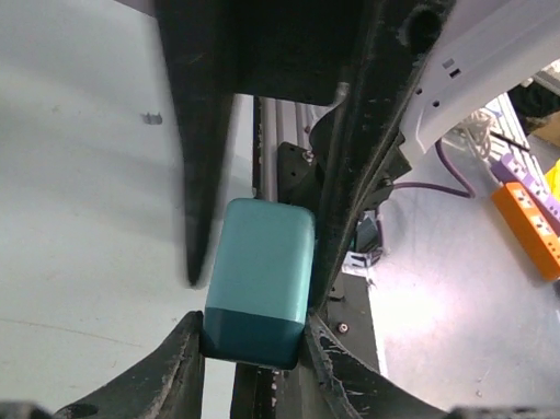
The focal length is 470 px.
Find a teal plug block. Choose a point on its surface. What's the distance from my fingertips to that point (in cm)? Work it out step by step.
Where the fingertips would meet: at (253, 319), depth ~ 14.9 cm
Teal plug block: at (259, 283), depth ~ 12.4 cm
Ahead = object depth - fingertip depth = 12.4 - 14.9 = -2.5 cm
Right of the fingertips ~ 0.2 cm
Down from the fingertips ~ -1.2 cm
Straight-line distance = sqrt(ahead**2 + right**2 + down**2) = sqrt((-2.5)**2 + 0.2**2 + (-1.2)**2) = 2.8 cm
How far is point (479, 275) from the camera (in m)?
0.63
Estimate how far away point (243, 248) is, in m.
0.13
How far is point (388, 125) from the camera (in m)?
0.12
